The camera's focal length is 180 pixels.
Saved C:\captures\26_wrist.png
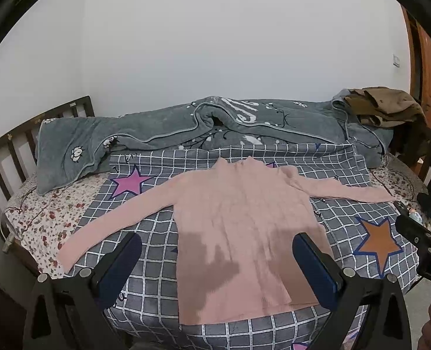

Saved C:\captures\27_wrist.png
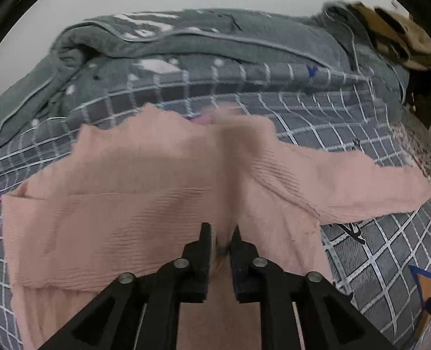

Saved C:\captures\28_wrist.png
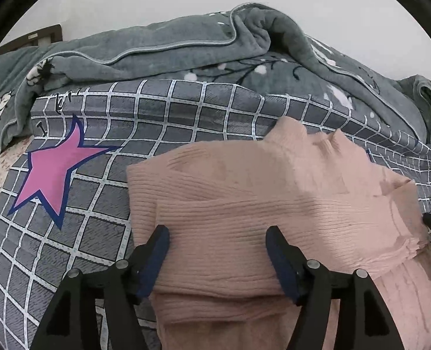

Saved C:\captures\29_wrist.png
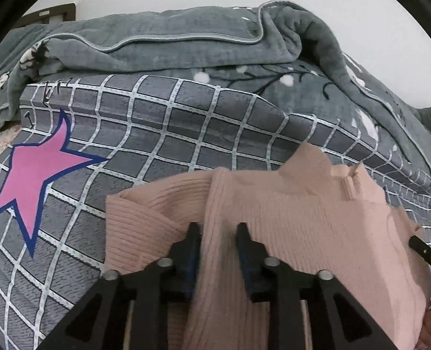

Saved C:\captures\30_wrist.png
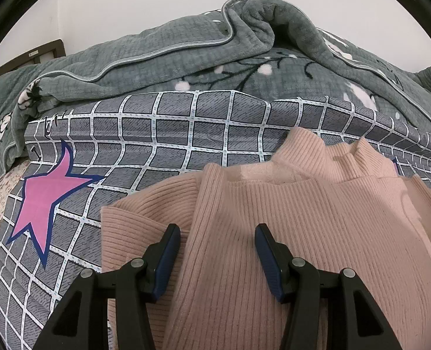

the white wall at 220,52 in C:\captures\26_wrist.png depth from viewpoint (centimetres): 82.4
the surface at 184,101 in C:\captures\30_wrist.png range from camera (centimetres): 18.7
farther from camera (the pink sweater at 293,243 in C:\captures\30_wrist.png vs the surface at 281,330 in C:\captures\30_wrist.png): pink sweater at 293,243 in C:\captures\30_wrist.png
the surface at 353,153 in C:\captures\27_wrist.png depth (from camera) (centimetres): 18.5
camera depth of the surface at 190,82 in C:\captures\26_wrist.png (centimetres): 92.4
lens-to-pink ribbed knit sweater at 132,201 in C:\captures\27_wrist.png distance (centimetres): 15.3
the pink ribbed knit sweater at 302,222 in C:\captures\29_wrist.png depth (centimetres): 12.8
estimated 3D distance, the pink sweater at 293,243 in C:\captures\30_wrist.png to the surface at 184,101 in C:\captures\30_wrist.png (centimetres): 17.4
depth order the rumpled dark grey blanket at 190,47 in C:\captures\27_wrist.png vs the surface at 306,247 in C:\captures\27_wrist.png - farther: rumpled dark grey blanket at 190,47 in C:\captures\27_wrist.png
